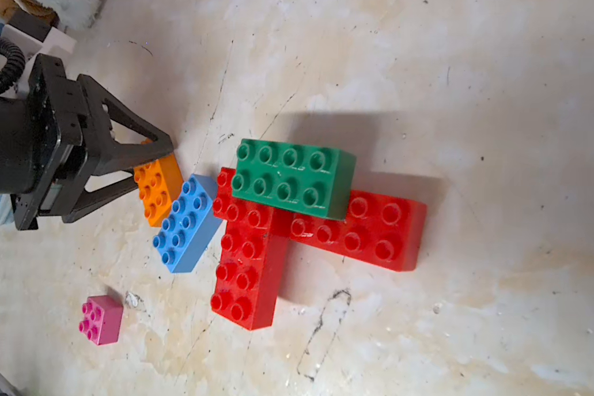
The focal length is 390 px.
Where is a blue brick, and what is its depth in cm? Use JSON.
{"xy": [181, 241], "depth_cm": 27.4}
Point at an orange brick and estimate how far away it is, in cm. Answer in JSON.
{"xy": [158, 178], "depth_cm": 30.7}
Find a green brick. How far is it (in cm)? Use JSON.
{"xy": [288, 176], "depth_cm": 19.9}
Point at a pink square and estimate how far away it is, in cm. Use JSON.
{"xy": [100, 325], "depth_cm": 34.0}
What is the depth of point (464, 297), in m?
0.178
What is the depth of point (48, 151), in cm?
23.0
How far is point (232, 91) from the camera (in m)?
0.283
